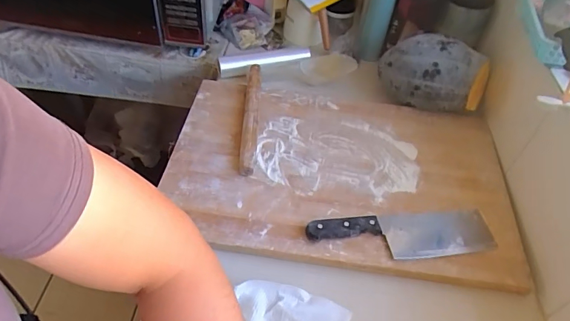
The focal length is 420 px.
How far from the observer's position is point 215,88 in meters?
0.836

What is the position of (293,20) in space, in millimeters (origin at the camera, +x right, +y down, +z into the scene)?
(20, -323, 970)

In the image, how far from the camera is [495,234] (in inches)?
25.72

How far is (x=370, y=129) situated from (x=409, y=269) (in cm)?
28.7

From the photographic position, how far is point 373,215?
645 millimetres

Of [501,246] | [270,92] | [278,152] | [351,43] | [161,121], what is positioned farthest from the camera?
[161,121]

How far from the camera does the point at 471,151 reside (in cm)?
77.4

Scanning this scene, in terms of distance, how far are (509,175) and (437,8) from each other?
0.361 metres

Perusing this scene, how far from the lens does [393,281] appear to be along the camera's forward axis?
62.0 centimetres

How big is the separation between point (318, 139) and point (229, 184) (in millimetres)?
190

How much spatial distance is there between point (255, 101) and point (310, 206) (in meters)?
0.238

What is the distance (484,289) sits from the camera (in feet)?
2.002

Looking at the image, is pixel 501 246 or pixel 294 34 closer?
pixel 501 246

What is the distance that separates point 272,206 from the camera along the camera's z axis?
2.172 ft

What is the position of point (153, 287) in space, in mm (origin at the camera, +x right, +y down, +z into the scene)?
(-100, 98, 322)

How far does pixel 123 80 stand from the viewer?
3.263 ft

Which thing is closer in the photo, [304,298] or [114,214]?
[114,214]

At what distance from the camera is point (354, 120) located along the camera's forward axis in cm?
80.8

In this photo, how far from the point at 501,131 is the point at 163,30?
0.715 m

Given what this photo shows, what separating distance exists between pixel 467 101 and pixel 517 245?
0.285m

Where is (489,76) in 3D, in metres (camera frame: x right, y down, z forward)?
(0.393, -0.162, 0.809)

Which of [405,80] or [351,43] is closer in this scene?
[405,80]

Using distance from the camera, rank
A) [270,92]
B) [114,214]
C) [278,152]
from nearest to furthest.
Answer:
[114,214] < [278,152] < [270,92]
